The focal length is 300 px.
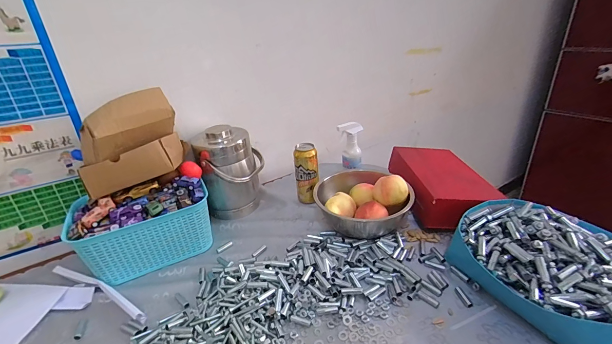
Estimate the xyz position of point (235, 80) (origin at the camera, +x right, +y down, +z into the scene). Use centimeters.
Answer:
(-20.3, -26.2, 85.5)

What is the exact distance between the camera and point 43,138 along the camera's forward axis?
2.126ft

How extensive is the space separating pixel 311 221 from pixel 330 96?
0.480 metres

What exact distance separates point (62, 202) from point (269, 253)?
0.517 meters

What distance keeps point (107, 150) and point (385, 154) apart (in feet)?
3.294

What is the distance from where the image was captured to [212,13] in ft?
2.492

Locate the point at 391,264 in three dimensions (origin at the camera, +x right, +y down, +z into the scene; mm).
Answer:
(179, 193, 619)

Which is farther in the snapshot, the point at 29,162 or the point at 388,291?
the point at 29,162

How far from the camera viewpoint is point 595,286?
430 millimetres

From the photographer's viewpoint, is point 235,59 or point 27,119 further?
point 235,59

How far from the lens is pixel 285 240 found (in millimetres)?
706

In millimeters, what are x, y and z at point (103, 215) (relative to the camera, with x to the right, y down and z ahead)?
(-411, 89, 604)

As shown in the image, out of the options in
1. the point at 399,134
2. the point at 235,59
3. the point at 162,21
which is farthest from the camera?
the point at 399,134

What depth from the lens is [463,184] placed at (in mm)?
729

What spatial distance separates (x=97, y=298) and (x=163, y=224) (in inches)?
7.64

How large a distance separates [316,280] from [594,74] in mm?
1824

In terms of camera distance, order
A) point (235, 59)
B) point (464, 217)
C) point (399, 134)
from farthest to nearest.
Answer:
1. point (399, 134)
2. point (235, 59)
3. point (464, 217)

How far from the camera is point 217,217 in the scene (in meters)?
0.810

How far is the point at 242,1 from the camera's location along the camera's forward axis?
0.767 metres

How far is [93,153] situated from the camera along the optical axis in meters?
0.582

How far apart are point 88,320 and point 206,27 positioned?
707 mm

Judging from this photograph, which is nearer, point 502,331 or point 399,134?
point 502,331

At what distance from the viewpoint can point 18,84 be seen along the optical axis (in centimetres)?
60.2
